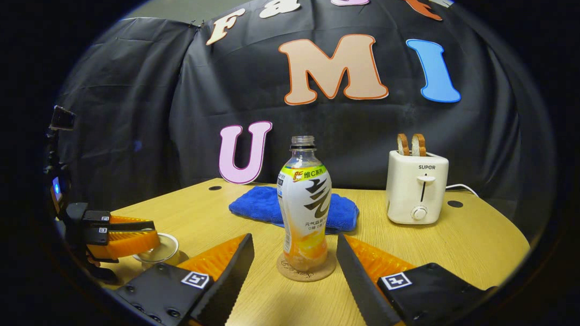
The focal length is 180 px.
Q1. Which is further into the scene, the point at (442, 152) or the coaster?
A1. The point at (442, 152)

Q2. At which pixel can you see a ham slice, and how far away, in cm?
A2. I can't answer that: there isn't a ham slice in the photo.

